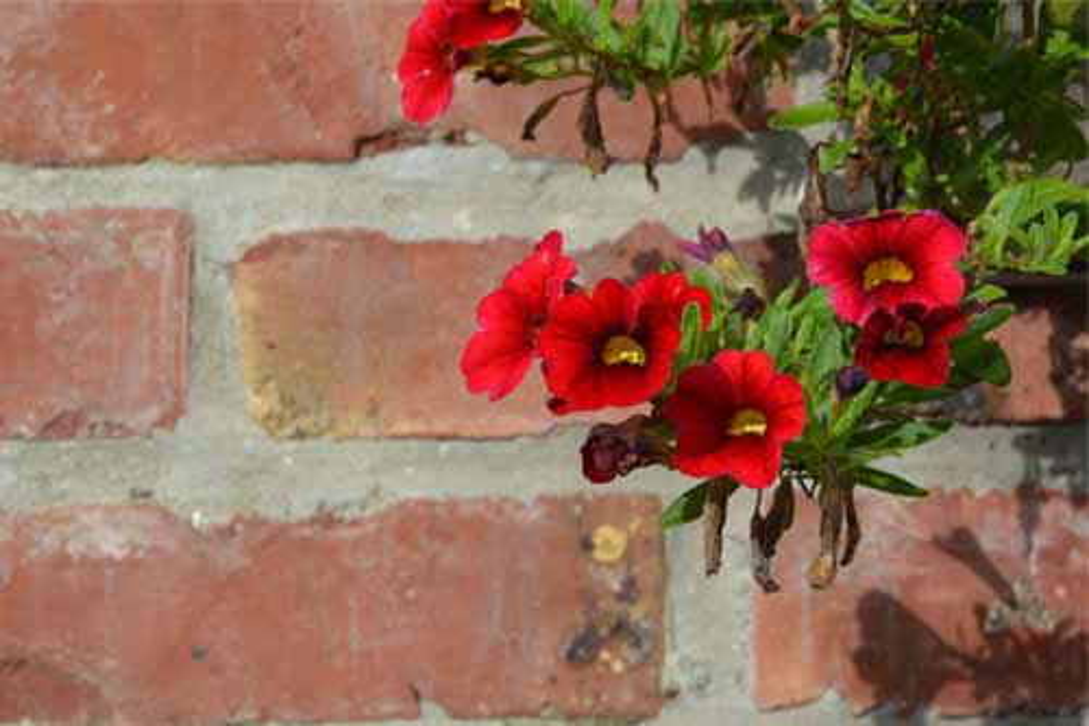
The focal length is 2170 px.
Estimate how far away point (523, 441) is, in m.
0.825
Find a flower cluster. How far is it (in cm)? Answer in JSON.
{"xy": [754, 365], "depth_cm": 64.1}
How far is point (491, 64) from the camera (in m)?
0.736
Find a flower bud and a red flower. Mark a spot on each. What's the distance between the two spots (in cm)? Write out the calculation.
Flower bud: pixel (619, 450), depth ≈ 65.1 cm
Red flower: pixel (515, 319), depth ≈ 67.7 cm
Gap in the image plane ≈ 5.1 cm
Depth gap = 67.7 - 65.1 = 2.6 cm
Total distance = √(gap in the image plane² + depth gap²) = √(5.1² + 2.6²) = 5.7 cm
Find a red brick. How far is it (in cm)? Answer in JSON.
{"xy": [393, 330], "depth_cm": 82.7}
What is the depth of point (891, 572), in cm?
83.9
